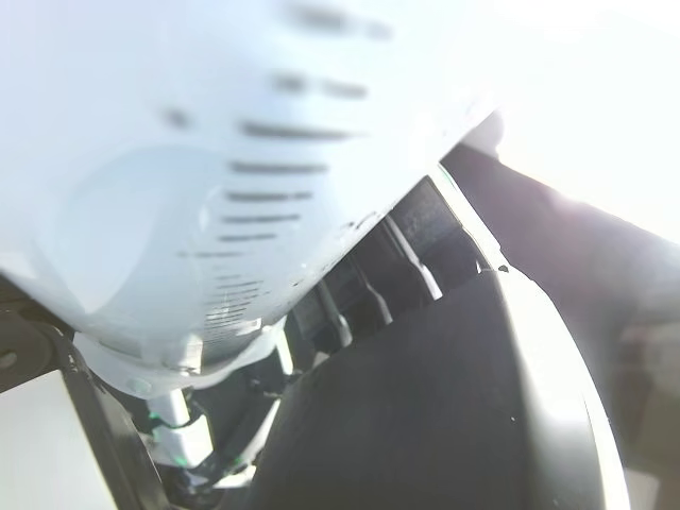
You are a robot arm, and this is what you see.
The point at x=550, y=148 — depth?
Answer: Depth: 43.4 cm.
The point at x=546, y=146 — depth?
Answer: Depth: 43.3 cm.
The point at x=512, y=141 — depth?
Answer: Depth: 44.6 cm.
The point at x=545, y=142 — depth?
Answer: Depth: 43.1 cm.
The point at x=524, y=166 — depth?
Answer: Depth: 46.9 cm.
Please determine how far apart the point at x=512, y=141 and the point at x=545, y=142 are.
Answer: About 3.8 cm, straight-line.
